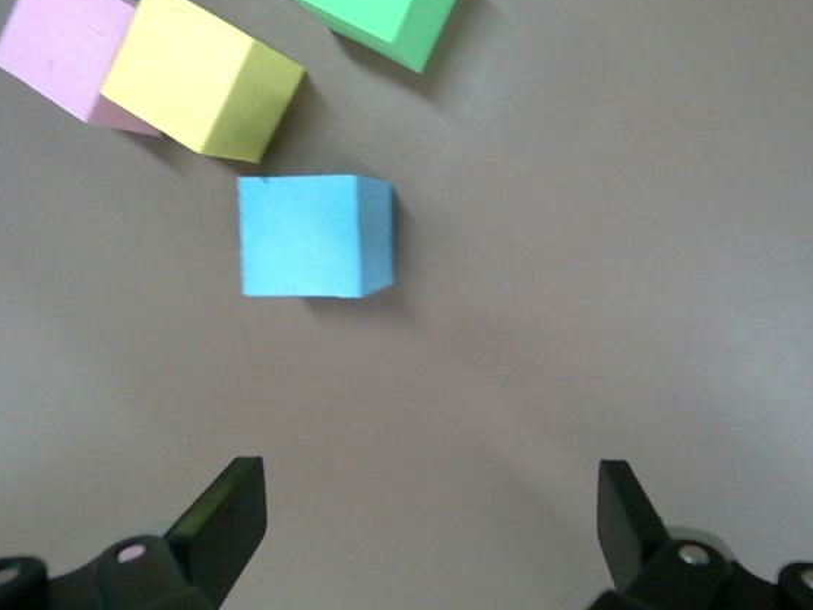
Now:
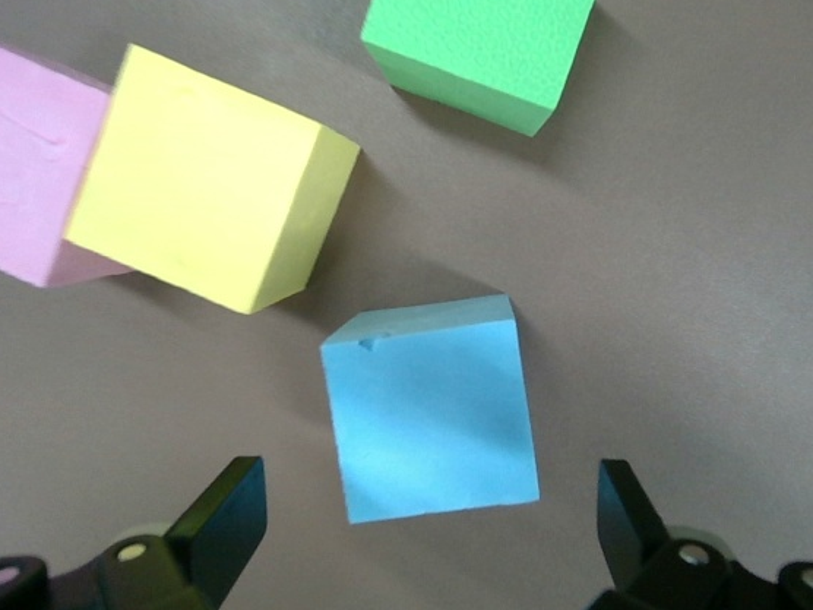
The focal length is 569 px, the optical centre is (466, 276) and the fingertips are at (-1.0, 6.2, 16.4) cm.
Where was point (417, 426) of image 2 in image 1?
[290, 237]
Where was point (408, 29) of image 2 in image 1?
out of view
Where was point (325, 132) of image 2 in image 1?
[260, 47]
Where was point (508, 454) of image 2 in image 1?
[342, 260]
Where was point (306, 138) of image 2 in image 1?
[242, 47]
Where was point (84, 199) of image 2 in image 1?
[113, 70]
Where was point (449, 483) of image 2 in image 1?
[305, 275]
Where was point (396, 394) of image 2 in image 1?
[280, 214]
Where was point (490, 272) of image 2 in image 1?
[383, 166]
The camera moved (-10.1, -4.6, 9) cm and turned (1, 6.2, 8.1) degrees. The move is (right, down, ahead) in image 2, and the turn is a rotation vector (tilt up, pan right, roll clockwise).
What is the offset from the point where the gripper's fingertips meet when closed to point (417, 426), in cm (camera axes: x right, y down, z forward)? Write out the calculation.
In image 1: (290, 237)
Lens distortion: small
With the camera's turn undone = (290, 237) rotated by (-1, -6.2, -8.1) degrees = (217, 276)
Disparity in x = 217 - 417 = -200 px
Pixels from centre = 217 - 466 = -249 px
Depth = (focal length * move right - pixels from centre * move ahead) / disparity = (569 * (-10.1) - (-249) * 9) / (-200) = (-5746.9 - (-2241)) / (-200) = -3505.9 / (-200) = 17.5 cm
Right of the camera = (x - centre x) * depth / focal length = (417 - 466) * 17.5 / 569 = -1.5 cm
Down from the camera = (y - centre y) * depth / focal length = (426 - 276) * 17.5 / 569 = 4.6 cm
From the fingertips = (right, down, depth) - fingertips = (-1.5, 4.6, 17.5) - (-1.0, 6.2, 16.4) = (-0.5, -1.6, 1.1) cm
Would closing now pinch that exact spot? maybe
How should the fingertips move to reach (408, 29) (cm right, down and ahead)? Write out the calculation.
In image 1: out of view, so can't triangulate
Depth ≈ 16.1 cm
Right of the camera = (x - centre x) * depth / focal length = (408 - 466) * 16.1 / 569 = -1.6 cm
Down from the camera = (y - centre y) * depth / focal length = (29 - 276) * 16.1 / 569 = -7.0 cm
From the fingertips = (right, down, depth) - fingertips = (-1.6, -7.0, 16.1) - (-1.0, 6.2, 16.4) = (-0.6, -13.2, -0.3) cm
Would closing now pinch that exact spot? no
